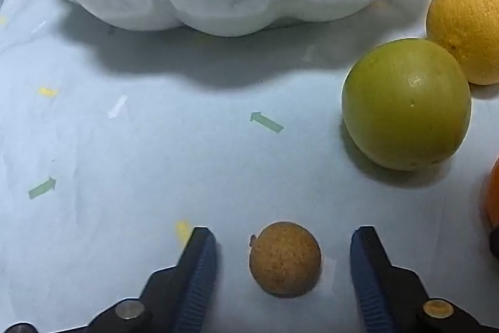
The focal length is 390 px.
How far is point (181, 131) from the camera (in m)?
0.157
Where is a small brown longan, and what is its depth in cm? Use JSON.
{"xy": [286, 260], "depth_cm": 10.5}
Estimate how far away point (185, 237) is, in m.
0.127
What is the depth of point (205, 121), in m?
0.160
